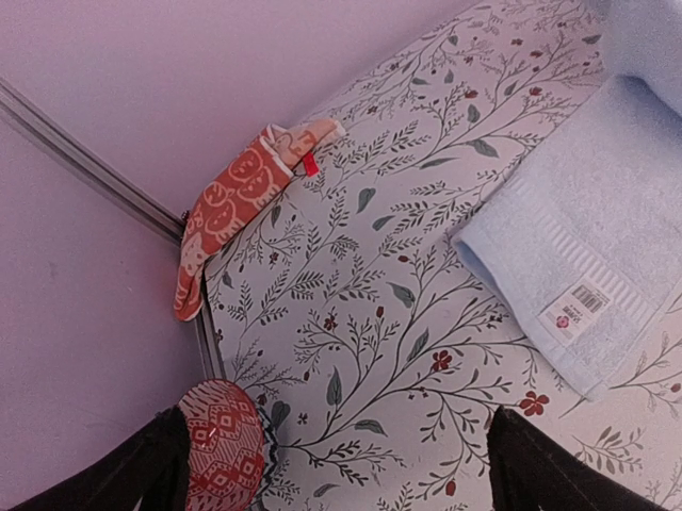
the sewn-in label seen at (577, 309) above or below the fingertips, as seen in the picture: above
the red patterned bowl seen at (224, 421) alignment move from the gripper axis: 8.2cm to the left, 12.3cm down
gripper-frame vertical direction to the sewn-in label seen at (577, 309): down
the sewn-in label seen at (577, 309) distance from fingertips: 20.7cm
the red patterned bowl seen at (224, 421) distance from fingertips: 17.6cm
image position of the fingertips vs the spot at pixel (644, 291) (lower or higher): lower
